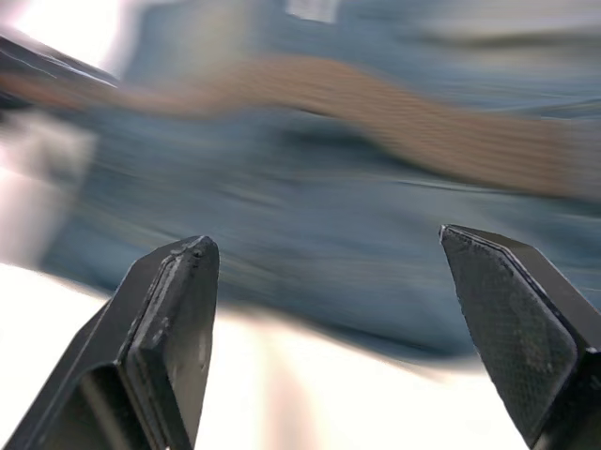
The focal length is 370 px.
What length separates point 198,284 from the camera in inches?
2.96

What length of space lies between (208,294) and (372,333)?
0.333 feet

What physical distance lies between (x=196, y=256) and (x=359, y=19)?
9.29 inches

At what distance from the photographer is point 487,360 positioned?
79mm

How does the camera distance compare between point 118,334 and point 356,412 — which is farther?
point 356,412

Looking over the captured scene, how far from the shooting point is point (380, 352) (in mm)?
158

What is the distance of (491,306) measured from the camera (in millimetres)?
77

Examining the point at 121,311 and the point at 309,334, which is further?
the point at 309,334

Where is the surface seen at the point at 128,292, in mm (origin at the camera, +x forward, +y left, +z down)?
(66, 31, 13)

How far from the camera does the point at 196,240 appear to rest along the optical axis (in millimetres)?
85

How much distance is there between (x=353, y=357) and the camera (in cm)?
16.2

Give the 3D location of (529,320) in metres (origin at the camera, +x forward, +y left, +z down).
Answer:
(0.065, -0.041, 0.018)

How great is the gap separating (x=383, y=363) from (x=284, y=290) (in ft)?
0.192

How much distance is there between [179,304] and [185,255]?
0.015 metres

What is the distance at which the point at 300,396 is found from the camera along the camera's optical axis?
16.3cm

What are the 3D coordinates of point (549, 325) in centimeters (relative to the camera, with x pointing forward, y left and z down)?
(6.0, -4.2, 1.8)

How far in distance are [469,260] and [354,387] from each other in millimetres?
95

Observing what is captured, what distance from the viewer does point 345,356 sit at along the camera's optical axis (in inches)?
6.45

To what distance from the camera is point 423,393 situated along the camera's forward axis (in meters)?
0.144
